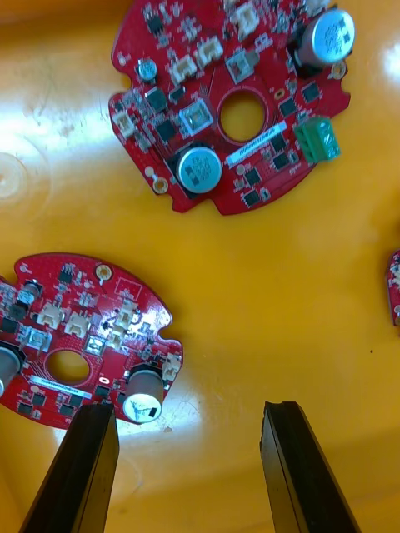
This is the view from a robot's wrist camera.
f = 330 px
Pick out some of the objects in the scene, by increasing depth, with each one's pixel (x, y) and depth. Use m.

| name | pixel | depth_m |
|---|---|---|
| red circuit board | [151, 38] | 0.115 |
| red circuit board | [57, 301] | 0.132 |

